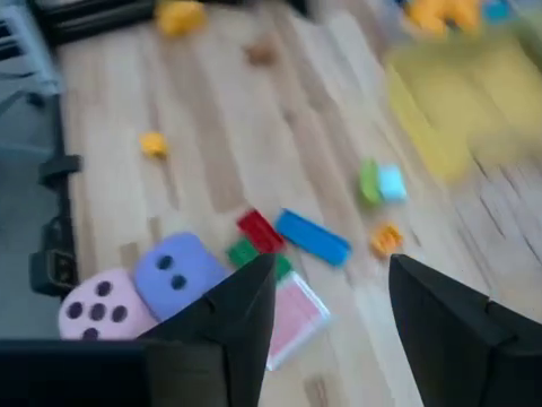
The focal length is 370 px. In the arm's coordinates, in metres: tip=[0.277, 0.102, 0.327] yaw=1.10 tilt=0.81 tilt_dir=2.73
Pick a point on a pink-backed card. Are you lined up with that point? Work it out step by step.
Pink-backed card: pixel (300, 310)
Spot straight below the gripper: (327, 350)
Error right in the image ≈ -0.029 m
Error up in the image ≈ 0.042 m
Image right, in the arm's axes = (cos(yaw), sin(yaw)) = (cos(1.10), sin(1.10)) = (0.454, 0.891)
Image up, in the arm's axes = (-sin(yaw), cos(yaw)) = (-0.891, 0.454)
Move = error right × image right + error up × image up = -0.029 × (0.454, 0.891) + 0.042 × (-0.891, 0.454) = (-0.051, -0.007) m
New position = tip + move = (0.277, 0.102) + (-0.051, -0.007) = (0.226, 0.095) m
Distance to move = √((-0.051)² + (-0.007)²) = 0.051 m
Lined up (within 0.02 m)? 0.051 ≥ 0.02, so no
